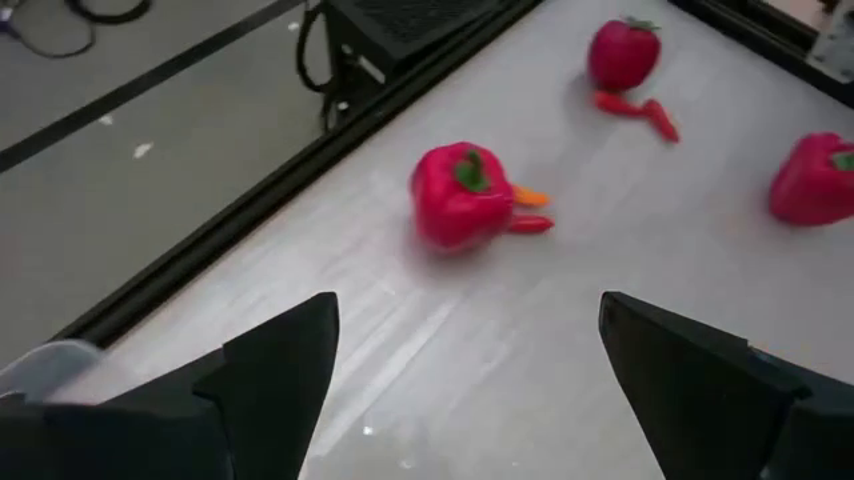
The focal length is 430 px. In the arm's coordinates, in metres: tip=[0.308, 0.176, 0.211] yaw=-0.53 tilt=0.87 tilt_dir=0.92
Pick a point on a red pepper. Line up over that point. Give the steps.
Red pepper: at (810, 199)
Spot straight below the gripper: (403, 425)
Offset right in the image ≈ 0.343 m
Offset up in the image ≈ 0.177 m
Image right, in the arm's axes = (cos(yaw), sin(yaw)) = (cos(-0.53), sin(-0.53)) = (0.863, -0.506)
Image up, in the arm's axes = (-sin(yaw), cos(yaw)) = (0.506, 0.863)
Move = offset right × image right + offset up × image up = 0.343 × (0.863, -0.506) + 0.177 × (0.506, 0.863) = (0.386, -0.021) m
Target = tip + move = (0.308, 0.176) + (0.386, -0.021) = (0.694, 0.155) m
Distance to move = √(0.386² + (-0.021)²) = 0.387 m
Lined up before moving (within 0.02 m)? 0.387 ≥ 0.02, so no
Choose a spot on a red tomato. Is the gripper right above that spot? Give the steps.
Red tomato: at (627, 46)
Spot straight below the gripper: (403, 425)
Offset right in the image ≈ 0.198 m
Offset up in the image ≈ 0.326 m
Image right, in the arm's axes = (cos(yaw), sin(yaw)) = (cos(-0.53), sin(-0.53)) = (0.863, -0.506)
Image up, in the arm's axes = (-sin(yaw), cos(yaw)) = (0.506, 0.863)
Move = offset right × image right + offset up × image up = 0.198 × (0.863, -0.506) + 0.326 × (0.506, 0.863) = (0.336, 0.181) m
Target = tip + move = (0.308, 0.176) + (0.336, 0.181) = (0.644, 0.357) m
Distance to move = √(0.336² + 0.181²) = 0.382 m
Lined up (within 0.02 m)? 0.382 ≥ 0.02, so no
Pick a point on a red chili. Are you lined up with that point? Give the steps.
Red chili: at (654, 111)
Spot straight below the gripper: (403, 425)
Offset right in the image ≈ 0.247 m
Offset up in the image ≈ 0.297 m
Image right, in the arm's axes = (cos(yaw), sin(yaw)) = (cos(-0.53), sin(-0.53)) = (0.863, -0.506)
Image up, in the arm's axes = (-sin(yaw), cos(yaw)) = (0.506, 0.863)
Move = offset right × image right + offset up × image up = 0.247 × (0.863, -0.506) + 0.297 × (0.506, 0.863) = (0.363, 0.131) m
Target = tip + move = (0.308, 0.176) + (0.363, 0.131) = (0.671, 0.307) m
Distance to move = √(0.363² + 0.131²) = 0.386 m
Lined up (within 0.02 m)? 0.386 ≥ 0.02, so no
